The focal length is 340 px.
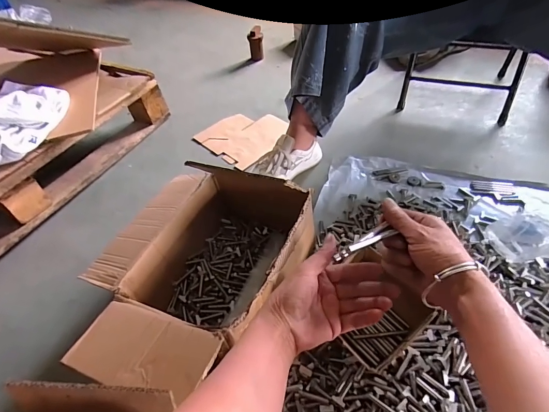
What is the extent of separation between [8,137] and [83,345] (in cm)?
61.0

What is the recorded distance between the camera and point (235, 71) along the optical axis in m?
1.483

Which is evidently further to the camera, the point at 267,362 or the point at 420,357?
the point at 420,357

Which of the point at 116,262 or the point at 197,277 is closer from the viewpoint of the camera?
the point at 116,262

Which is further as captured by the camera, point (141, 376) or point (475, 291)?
point (141, 376)

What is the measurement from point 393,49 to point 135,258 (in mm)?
809

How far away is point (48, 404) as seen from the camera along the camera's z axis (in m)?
0.402

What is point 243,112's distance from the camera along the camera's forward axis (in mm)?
1264

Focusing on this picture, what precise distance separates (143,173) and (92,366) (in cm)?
67.6

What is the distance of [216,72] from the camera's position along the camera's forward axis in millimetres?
1503

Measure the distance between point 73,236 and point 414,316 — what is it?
84.6 centimetres

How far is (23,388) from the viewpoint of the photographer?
1.322 ft

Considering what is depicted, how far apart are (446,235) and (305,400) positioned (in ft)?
1.230

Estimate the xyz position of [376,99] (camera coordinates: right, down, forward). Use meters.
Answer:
(0.364, -0.380, 1.215)

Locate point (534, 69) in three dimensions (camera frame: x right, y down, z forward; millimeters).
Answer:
(946, -496, 1242)

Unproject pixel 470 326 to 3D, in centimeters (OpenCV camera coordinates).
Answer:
(16.5, 10.2, 28.8)

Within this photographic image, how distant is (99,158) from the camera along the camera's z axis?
3.636 feet

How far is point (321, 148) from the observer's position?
103.5cm

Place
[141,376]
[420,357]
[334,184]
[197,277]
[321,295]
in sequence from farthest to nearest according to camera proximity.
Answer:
[334,184], [197,277], [420,357], [141,376], [321,295]

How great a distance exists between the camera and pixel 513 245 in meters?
0.732

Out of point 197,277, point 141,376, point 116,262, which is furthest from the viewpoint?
point 197,277

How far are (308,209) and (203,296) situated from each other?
28.1 cm

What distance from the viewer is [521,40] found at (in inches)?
32.72
